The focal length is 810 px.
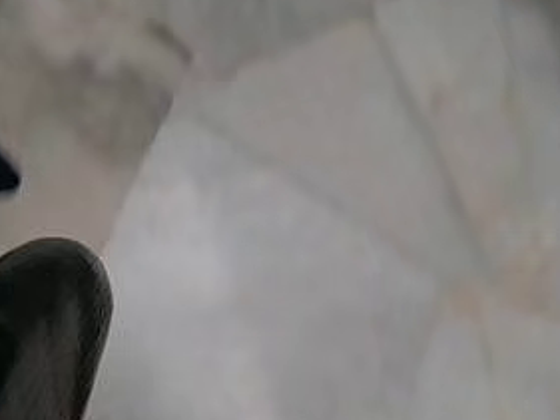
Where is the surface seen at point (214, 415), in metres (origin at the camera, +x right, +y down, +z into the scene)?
(-0.059, 0.185, 0.719)

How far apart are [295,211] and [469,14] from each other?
0.312m

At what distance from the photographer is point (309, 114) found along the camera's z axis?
0.854 metres

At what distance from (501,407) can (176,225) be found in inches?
13.84

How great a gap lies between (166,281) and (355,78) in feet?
0.993

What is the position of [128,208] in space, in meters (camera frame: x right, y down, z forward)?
(-0.152, -0.002, 0.801)

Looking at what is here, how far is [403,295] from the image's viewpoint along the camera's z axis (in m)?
0.778

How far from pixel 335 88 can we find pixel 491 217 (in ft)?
0.694

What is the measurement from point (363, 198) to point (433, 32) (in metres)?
0.219

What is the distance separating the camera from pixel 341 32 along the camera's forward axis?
2.938 feet

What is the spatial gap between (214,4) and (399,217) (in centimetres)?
32.0

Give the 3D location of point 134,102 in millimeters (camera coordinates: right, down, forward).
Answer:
(-154, -115, 849)

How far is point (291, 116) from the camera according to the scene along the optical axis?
0.852m

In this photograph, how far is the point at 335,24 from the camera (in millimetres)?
900

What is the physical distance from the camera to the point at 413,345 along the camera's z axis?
29.85 inches

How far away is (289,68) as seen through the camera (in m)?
0.874

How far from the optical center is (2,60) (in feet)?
2.829

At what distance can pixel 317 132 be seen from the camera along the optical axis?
2.774 ft
